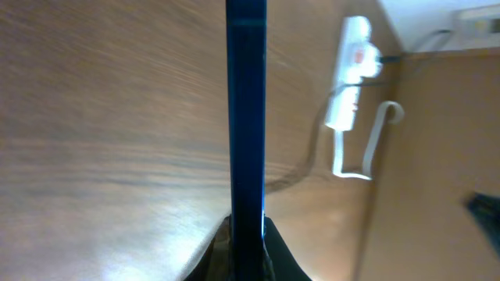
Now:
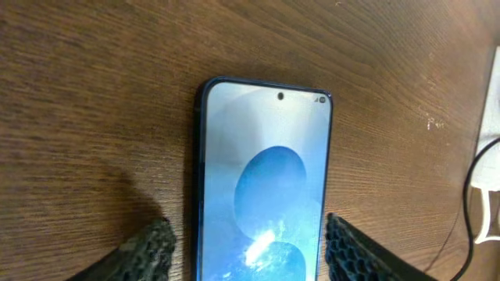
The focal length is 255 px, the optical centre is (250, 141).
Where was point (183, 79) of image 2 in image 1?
out of view
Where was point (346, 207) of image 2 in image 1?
[178, 100]
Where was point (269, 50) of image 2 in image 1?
out of view
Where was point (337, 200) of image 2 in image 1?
[168, 91]
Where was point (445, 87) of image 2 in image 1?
[286, 34]
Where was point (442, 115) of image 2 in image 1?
[285, 57]
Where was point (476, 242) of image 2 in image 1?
[336, 175]
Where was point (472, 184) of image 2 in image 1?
[326, 124]
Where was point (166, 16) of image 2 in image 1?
out of view
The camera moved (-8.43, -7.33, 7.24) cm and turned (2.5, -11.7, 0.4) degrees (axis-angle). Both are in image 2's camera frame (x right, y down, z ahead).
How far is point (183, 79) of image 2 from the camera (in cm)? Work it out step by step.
Same point in image 1: out of view, so can't triangulate
Depth ≈ 9.6 cm
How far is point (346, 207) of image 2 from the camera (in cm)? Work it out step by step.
Same point in image 1: (178, 100)
Lens distortion: small
Without the rotation = (178, 100) rotated by (-2.5, 11.7, -0.4) degrees = (232, 113)
Shift in x = 232 - 346 = -114 px
Pixels from centre = 232 - 250 = -18 px
Depth = (focal length × move right - pixels from centre × move ahead) / shift = (255 × (-8.43) - (-18) × 7.24) / (-114) = (-2149.65 - (-130.32)) / (-114) = -2019.33 / (-114) = 17.7 cm
